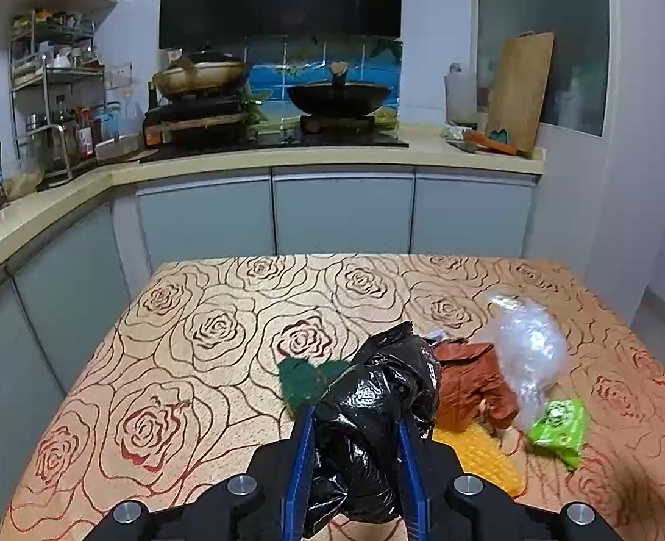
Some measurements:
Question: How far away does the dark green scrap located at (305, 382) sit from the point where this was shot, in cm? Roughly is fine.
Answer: around 28 cm

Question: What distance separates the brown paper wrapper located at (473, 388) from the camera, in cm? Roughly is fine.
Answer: around 24 cm

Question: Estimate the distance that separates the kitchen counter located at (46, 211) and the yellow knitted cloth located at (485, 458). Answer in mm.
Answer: around 779 mm

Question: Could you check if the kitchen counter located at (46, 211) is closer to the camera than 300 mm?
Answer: no

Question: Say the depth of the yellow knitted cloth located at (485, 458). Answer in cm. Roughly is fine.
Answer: around 22 cm

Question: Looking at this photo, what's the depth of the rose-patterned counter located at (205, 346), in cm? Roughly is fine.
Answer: around 37 cm

